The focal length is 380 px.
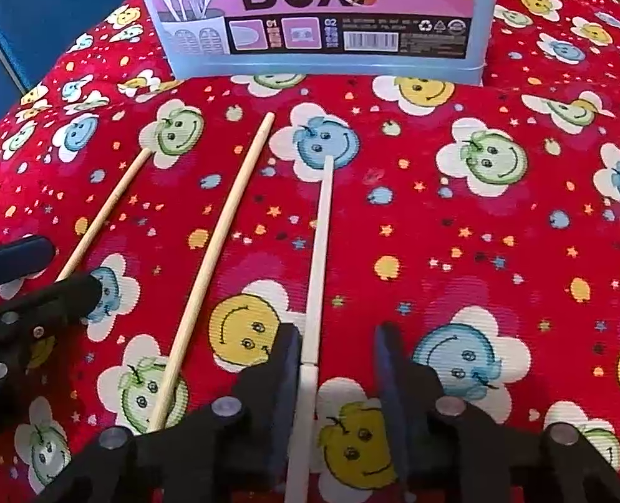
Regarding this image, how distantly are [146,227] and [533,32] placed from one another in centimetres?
28.7

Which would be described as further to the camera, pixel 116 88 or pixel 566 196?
pixel 116 88

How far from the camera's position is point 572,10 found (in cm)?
22.3

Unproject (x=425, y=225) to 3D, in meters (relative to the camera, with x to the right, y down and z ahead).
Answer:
(0.043, -0.009, 0.138)

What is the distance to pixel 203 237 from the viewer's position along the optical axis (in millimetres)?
148

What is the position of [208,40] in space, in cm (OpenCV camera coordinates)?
(-5.7, -11.4, 18.0)

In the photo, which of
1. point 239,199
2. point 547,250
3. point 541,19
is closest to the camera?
point 547,250

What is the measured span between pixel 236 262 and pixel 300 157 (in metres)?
0.055

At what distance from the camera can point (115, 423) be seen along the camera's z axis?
0.378 feet

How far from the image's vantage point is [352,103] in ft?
0.562

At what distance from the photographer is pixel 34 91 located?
0.271 metres

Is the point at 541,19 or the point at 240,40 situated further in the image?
the point at 541,19

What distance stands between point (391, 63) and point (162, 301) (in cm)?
15.2

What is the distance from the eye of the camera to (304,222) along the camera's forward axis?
0.147 m

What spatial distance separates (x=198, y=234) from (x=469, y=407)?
11.7 cm

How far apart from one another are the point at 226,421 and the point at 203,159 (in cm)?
12.7

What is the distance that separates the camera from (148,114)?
0.600 ft

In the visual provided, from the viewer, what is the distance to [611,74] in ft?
0.598

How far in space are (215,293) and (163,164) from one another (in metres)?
0.078

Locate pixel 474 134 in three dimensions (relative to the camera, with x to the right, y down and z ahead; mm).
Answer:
(72, -52, 152)

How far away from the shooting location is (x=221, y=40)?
0.179 meters

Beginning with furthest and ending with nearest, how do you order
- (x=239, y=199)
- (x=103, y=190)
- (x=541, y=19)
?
(x=541, y=19)
(x=103, y=190)
(x=239, y=199)

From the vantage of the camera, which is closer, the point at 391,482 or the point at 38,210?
the point at 391,482
